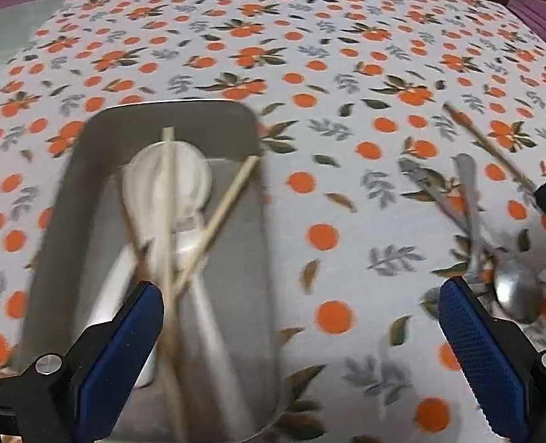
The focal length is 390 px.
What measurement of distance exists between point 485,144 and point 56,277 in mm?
358

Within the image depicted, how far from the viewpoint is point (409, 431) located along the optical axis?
6.92 inches

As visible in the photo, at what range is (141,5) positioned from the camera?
49.5 centimetres

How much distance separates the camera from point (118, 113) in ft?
0.81

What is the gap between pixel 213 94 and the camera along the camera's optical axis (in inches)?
13.65

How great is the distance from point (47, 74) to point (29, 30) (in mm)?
187

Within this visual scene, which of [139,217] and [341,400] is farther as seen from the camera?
[139,217]

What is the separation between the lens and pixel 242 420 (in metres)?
0.18

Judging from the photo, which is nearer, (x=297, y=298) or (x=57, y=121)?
(x=297, y=298)

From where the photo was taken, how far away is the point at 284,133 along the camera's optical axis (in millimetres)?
315

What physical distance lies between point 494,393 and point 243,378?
0.15 metres

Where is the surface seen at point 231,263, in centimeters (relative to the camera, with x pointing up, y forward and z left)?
(-2.6, 23.7, 2.6)

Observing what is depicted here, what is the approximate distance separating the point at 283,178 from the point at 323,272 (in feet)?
0.27

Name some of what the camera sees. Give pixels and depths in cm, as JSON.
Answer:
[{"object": "grey metal tray", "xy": [58, 254], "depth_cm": 19.5}, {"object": "chopstick", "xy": [490, 148], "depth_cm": 31.2}, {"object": "fork", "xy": [473, 204], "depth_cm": 26.9}]

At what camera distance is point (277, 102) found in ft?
1.12

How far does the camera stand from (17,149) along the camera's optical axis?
29.7 centimetres

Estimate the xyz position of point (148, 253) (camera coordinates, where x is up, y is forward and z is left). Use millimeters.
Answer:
(-20, 220, 74)
